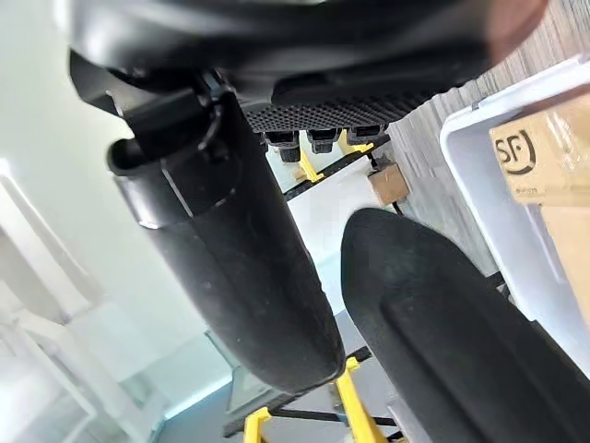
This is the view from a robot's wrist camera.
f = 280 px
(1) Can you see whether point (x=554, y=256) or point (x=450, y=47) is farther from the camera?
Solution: point (x=554, y=256)
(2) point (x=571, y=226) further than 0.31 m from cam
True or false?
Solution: True.
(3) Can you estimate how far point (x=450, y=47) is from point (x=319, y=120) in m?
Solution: 0.045
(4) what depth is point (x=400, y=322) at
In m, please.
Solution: 0.074
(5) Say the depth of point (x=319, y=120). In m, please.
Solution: 0.089
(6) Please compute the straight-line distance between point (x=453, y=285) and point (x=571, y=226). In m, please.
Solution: 0.511
